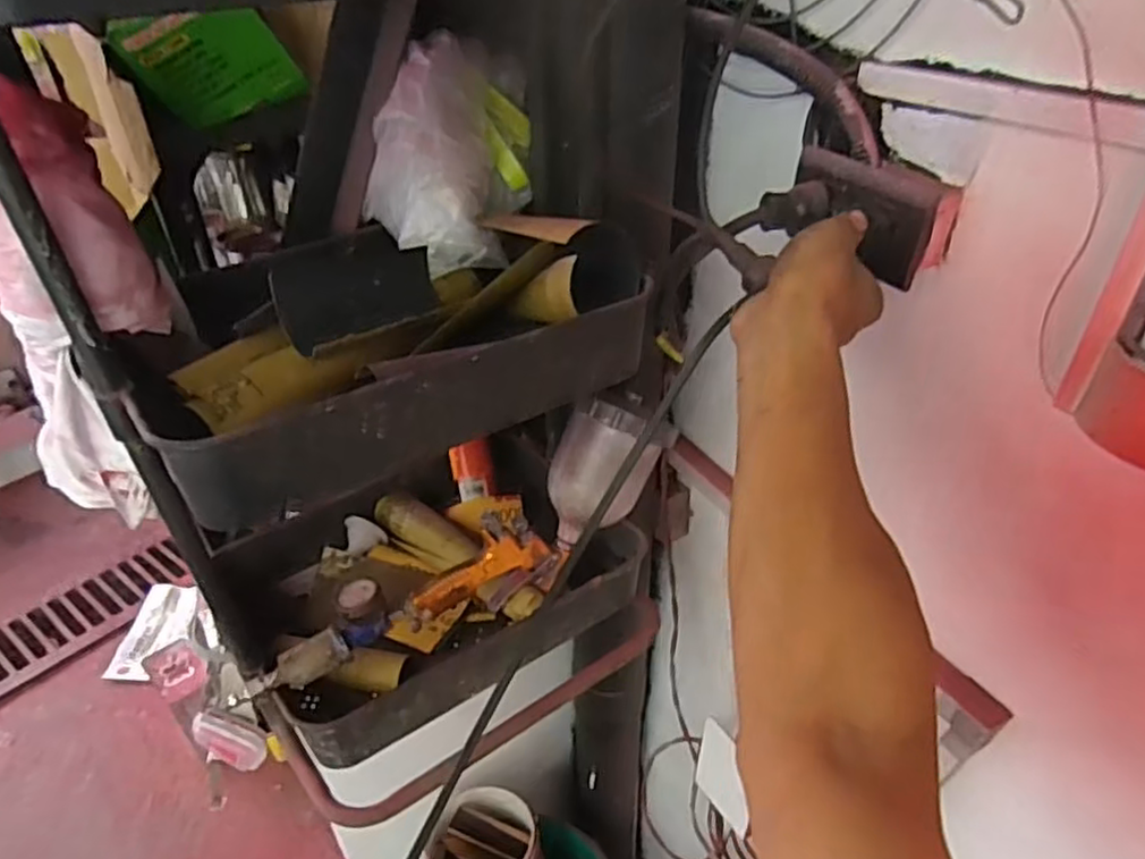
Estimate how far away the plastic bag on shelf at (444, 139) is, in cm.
67.2
